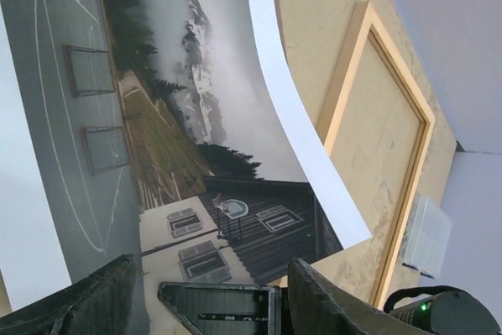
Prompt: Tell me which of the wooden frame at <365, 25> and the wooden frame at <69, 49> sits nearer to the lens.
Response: wooden frame at <69, 49>

